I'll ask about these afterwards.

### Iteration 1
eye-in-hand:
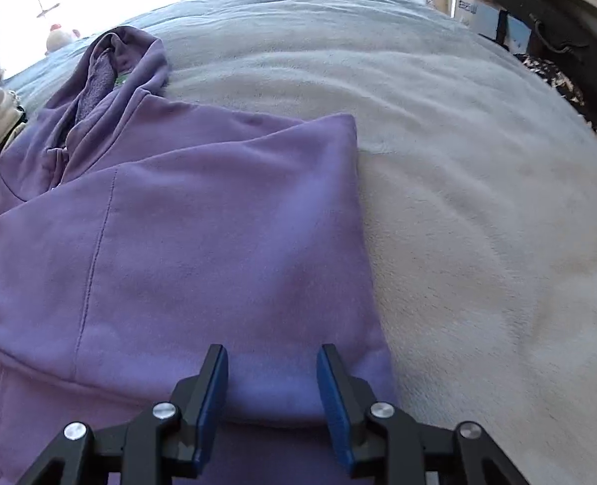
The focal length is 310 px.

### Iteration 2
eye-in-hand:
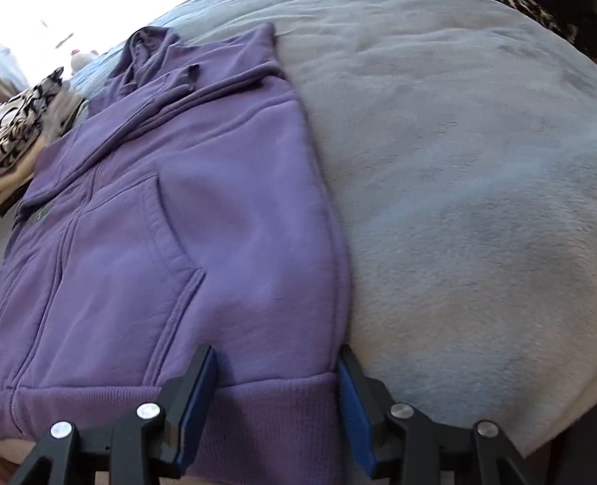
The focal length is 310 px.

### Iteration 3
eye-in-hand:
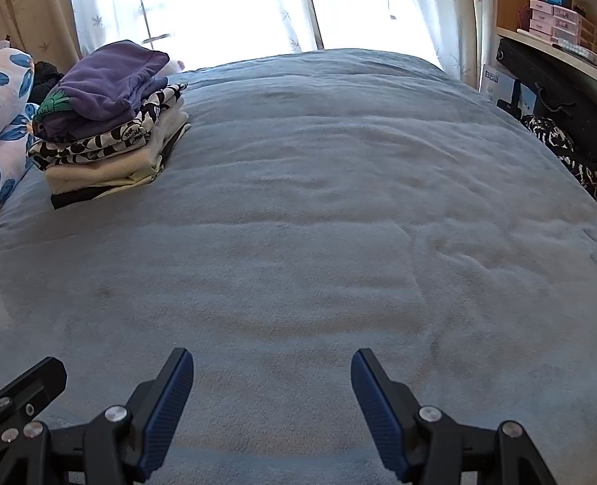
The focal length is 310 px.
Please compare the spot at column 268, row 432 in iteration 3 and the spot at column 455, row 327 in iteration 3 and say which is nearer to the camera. the spot at column 268, row 432 in iteration 3
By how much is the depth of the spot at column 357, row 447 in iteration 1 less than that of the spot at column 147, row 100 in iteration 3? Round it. 0.42 meters
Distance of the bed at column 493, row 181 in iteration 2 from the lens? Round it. ~0.15 meters
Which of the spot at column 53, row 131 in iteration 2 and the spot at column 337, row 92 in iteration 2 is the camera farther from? the spot at column 53, row 131 in iteration 2
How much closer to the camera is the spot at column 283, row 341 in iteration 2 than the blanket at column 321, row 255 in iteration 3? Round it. 0.21 meters
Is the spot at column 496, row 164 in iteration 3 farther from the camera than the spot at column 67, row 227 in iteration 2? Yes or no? yes
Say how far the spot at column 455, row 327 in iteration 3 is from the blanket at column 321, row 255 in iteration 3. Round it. ~0.16 meters
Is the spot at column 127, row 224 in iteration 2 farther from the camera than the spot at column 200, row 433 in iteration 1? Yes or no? yes
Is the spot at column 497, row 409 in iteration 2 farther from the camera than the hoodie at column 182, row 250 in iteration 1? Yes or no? no
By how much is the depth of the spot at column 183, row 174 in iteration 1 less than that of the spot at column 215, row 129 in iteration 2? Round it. 0.07 meters
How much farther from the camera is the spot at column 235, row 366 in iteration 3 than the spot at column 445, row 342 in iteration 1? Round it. 0.10 meters
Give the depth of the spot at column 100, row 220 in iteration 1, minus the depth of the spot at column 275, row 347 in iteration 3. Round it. -0.08 meters
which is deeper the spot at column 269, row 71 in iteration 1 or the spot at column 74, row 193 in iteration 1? the spot at column 269, row 71 in iteration 1
